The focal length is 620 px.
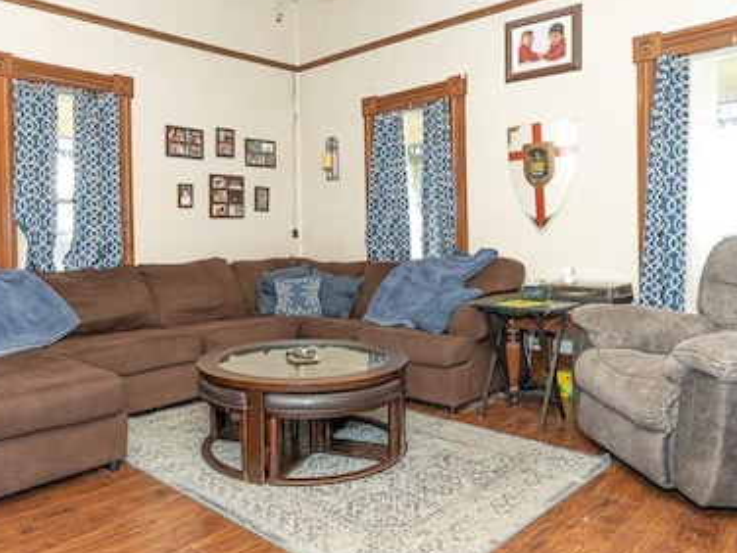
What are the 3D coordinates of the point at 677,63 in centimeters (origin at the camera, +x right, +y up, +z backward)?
(182, 127, -379)

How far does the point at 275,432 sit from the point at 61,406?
92 cm

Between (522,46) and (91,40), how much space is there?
3144 mm

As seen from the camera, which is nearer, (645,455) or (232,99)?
(645,455)

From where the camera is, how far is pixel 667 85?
382cm

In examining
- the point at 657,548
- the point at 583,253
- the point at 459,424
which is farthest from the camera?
the point at 583,253

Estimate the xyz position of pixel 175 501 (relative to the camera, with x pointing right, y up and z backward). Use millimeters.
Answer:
(-805, -927, -2559)

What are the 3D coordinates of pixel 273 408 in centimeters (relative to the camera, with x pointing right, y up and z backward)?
(-42, -57, -269)

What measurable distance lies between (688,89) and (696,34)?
12.2 inches

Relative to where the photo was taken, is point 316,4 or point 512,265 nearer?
point 512,265

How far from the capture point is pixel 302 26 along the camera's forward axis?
5.88 metres

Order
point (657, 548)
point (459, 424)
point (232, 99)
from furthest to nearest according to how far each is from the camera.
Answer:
point (232, 99)
point (459, 424)
point (657, 548)

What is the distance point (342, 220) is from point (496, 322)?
2194 millimetres

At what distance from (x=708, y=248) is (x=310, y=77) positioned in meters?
3.69

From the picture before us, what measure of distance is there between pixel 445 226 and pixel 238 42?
2508 mm

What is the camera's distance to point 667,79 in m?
3.82

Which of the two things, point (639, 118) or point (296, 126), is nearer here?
point (639, 118)

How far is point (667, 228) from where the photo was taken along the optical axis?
3.84m

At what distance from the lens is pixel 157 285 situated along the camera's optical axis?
4.39 m

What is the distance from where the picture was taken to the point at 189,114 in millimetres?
5047

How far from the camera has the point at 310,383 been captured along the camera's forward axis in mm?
2651

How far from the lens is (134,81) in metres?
4.64

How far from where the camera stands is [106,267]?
14.6ft
